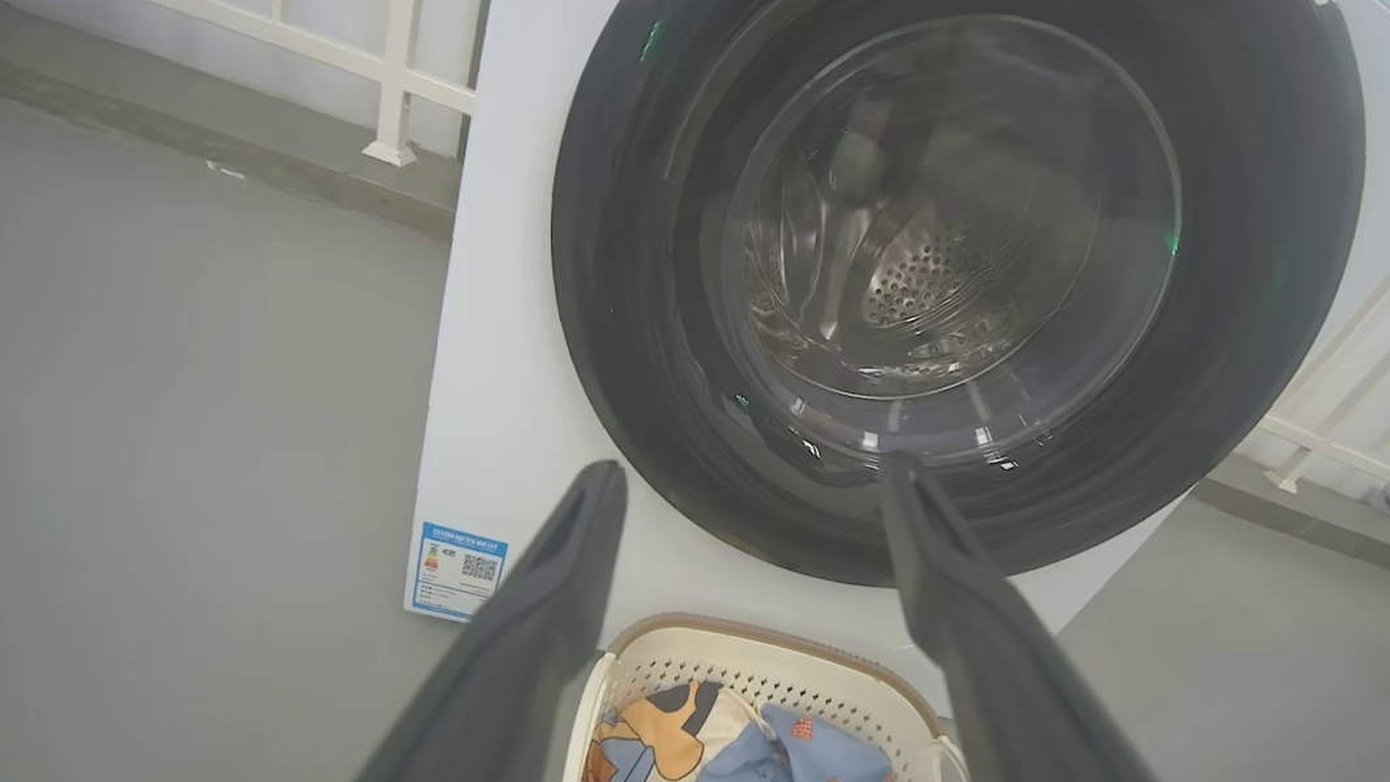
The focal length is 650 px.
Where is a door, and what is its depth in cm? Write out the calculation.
Location: (1266, 167)
Opposite edges: (550, 245), (1350, 245)
Size in the image = 1350 - 550 = 800 px
Actual size: about 45.0 cm
Distance from the camera = focal length * actual size / size in the image = 650 * 45.0 / 800 = 36.6 cm
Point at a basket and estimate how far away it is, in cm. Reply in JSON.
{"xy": [771, 674], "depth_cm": 53.1}
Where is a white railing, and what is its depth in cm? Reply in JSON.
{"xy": [394, 35], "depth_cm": 94.5}
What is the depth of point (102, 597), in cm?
46.9
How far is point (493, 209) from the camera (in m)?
0.36
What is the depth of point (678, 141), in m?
0.34
